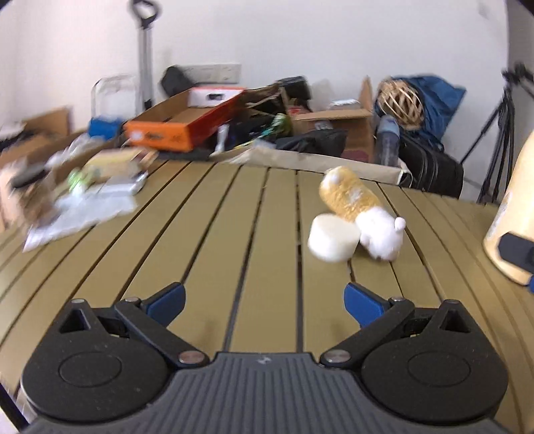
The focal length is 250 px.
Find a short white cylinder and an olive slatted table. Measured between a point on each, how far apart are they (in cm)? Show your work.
Short white cylinder: pixel (332, 242), depth: about 27.3 cm
Olive slatted table: pixel (217, 234), depth: about 31.7 cm
Offset across the image: about 13.7 cm
Depth offset = 31.7 - 27.3 = 4.4 cm
Straight-line distance = sqrt(offset across the image^2 + depth offset^2) = sqrt(13.7^2 + 4.4^2) = 14.4 cm
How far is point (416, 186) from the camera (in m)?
0.51
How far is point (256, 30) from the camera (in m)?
0.79
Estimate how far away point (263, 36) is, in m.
0.80
